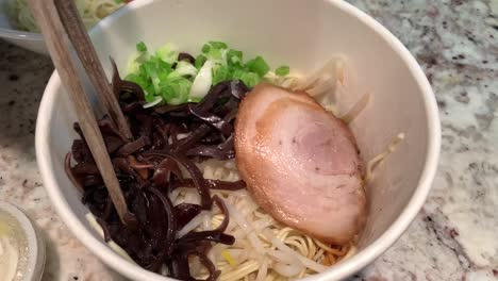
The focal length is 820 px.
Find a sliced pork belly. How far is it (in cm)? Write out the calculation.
Location: (301, 163)
Edges: (250, 93), (352, 237)
Apparent size = √((352 - 250)² + (237 - 93)²) = 176 px
Physical size ≈ 7.8 cm
Depth = focal length × physical size / apparent size = 820 × 7.8 / 176 = 36.3 cm
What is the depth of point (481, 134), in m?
0.42
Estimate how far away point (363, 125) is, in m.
0.38
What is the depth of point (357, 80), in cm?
38.2
